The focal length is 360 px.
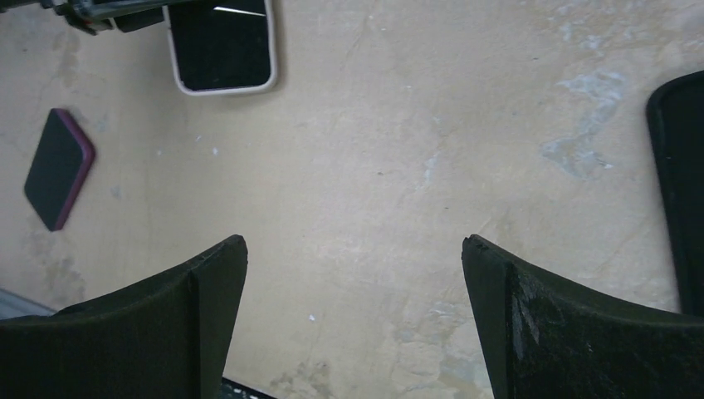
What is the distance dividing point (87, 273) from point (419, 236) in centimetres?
41.5

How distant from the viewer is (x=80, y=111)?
37.3 centimetres

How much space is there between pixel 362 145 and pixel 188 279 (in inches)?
6.92

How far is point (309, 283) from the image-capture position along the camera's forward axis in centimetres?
29.8

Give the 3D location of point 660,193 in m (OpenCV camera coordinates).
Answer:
(0.162, -0.007, 0.191)

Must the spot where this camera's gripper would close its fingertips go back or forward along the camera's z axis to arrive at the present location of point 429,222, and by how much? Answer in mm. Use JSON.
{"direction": "forward", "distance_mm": 96}

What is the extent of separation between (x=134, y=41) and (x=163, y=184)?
130 mm

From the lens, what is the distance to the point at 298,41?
0.258 m

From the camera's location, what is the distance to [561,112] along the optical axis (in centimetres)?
20.2

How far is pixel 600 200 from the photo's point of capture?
0.666 ft

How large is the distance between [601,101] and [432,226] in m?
0.120

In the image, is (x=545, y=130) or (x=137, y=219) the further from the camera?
(x=137, y=219)

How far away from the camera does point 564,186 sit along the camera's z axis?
209 millimetres

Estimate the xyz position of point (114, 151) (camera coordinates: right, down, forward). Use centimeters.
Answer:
(-24.9, -5.5, 36.4)

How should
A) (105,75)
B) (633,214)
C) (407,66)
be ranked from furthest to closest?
(105,75), (407,66), (633,214)

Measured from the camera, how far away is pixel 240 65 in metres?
0.264

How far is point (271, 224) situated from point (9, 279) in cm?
49.1

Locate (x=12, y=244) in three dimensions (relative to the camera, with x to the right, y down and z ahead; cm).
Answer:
(-47.7, 5.4, 49.1)

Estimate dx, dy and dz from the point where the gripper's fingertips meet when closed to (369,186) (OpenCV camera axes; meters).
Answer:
(0.009, -0.029, 0.109)

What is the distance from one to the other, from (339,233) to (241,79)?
13.6 centimetres

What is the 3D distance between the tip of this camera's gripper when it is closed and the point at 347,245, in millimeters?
127

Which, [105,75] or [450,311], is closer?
[450,311]

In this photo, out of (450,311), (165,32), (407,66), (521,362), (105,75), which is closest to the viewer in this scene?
(521,362)

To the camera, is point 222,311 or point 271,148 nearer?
point 222,311

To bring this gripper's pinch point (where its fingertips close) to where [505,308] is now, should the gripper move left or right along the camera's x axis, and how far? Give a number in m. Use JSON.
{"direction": "right", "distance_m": 0.045}

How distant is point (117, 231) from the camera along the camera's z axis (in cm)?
38.9

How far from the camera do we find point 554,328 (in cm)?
8.0
